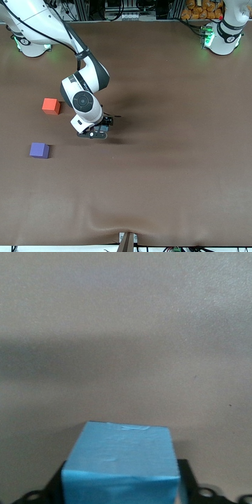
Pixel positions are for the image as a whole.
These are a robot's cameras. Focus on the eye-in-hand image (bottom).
From the camera, how far is the blue block seen at 121,472?
Answer:
11.9 centimetres
Estimate, in the real 3D scene, the distance from the blue block seen at 121,472 to the spot at 105,272.
Answer:
11.8 centimetres
The spot at 96,371 is less than 30 centimetres from camera, true? (yes/no)
Answer:
yes
At what distance from the camera does the spot at 105,272 appear?
Answer:
14.9 centimetres
Find the depth of the spot at 137,366.
Answer:
16.2 centimetres
